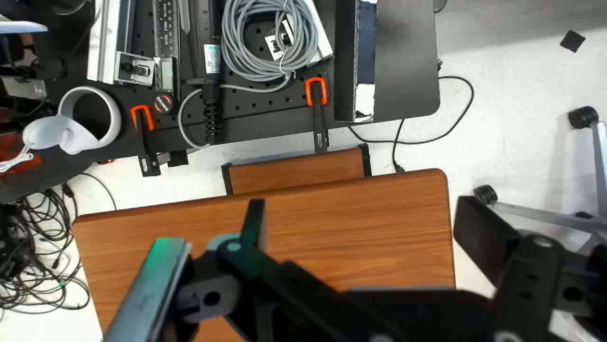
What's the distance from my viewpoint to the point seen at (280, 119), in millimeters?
around 532 mm
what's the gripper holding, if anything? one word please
nothing
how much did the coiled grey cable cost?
can't tell from the photo
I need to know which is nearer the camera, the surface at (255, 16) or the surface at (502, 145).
the surface at (255, 16)
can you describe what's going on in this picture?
it's a view looking down at a workspace with a wooden surface in front of a black bench that has tools and a coiled grey cable on it. there's a tangle of dark cables on the pale floor to the left, and wheeled metal legs on the right. dark gripper parts show along the bottom edge.
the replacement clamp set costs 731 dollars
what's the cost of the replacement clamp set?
731 dollars
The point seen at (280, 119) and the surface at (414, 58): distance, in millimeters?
around 214 mm
